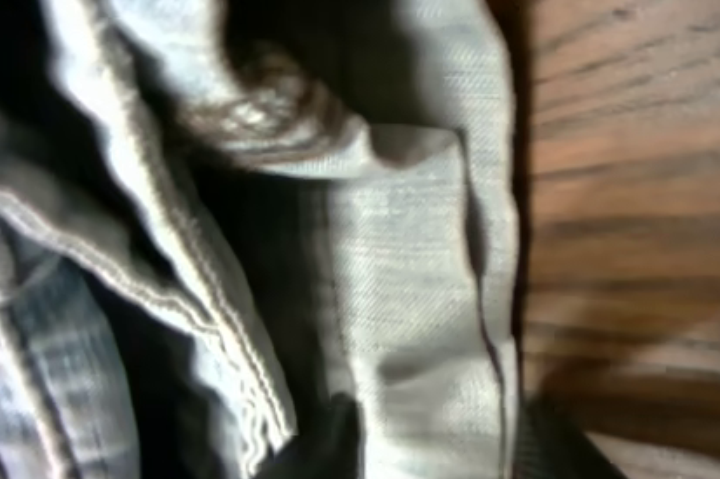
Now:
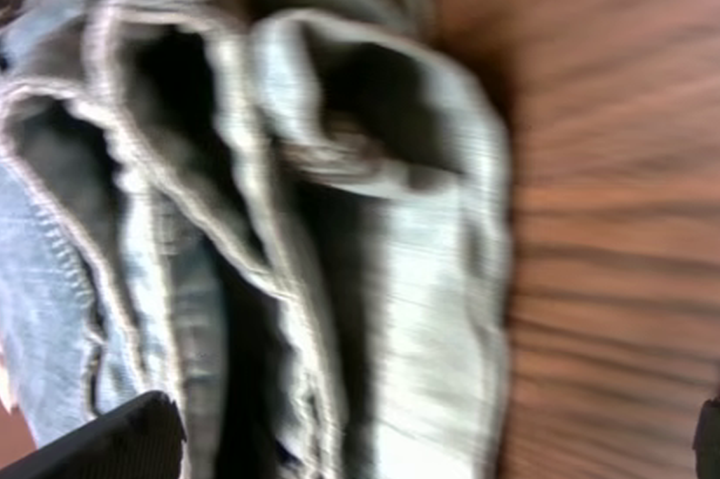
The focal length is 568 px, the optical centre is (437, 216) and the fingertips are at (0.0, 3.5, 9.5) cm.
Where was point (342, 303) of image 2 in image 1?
[281, 331]
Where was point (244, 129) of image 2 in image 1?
[101, 79]
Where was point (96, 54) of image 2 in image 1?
out of view
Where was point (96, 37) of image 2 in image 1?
out of view
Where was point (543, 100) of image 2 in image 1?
[560, 4]
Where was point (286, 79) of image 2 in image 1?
out of view
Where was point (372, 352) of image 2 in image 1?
[332, 392]
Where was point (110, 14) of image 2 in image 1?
out of view
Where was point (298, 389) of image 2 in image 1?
[242, 453]
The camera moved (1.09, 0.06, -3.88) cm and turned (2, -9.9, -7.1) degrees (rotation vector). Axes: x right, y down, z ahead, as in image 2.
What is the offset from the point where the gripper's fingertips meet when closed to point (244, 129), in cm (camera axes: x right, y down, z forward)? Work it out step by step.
Same point in image 1: (101, 79)
Lens distortion: small
Without the rotation = (101, 79) rotated by (-2, 9.9, 7.1) degrees = (240, 78)
Shift in y = 78 - 129 = -51 px
Pixels from centre = 78 - 216 = -138 px
Depth = (focal length * move down - pixels from centre * move ahead) / shift = (568 * 0.06 - (-138) * (-3.88)) / (-51) = (34.08 - 535.44) / (-51) = -501.36 / (-51) = 9.8 cm
Right of the camera = (x - centre x) * depth / focal length = (244 - 437) * 9.8 / 568 = -3.3 cm
Down from the camera = (y - centre y) * depth / focal length = (129 - 216) * 9.8 / 568 = -1.5 cm
Offset = (right, down, depth) - fingertips = (-3.3, -1.5, 9.8) - (0.0, 3.5, 9.5) = (-3.3, -5.0, 0.3) cm
Between the fingers? no
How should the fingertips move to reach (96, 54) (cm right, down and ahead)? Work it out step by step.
Same point in image 1: out of view, so can't triangulate
Depth by eye: about 10.3 cm
Right of the camera = (x - centre x) * depth / focal length = (96 - 437) * 10.3 / 568 = -6.2 cm
Down from the camera = (y - centre y) * depth / focal length = (54 - 216) * 10.3 / 568 = -2.9 cm
Offset = (right, down, depth) - fingertips = (-6.2, -2.9, 10.3) - (0.0, 3.5, 9.5) = (-6.2, -6.4, 0.8) cm
Between the fingers? no
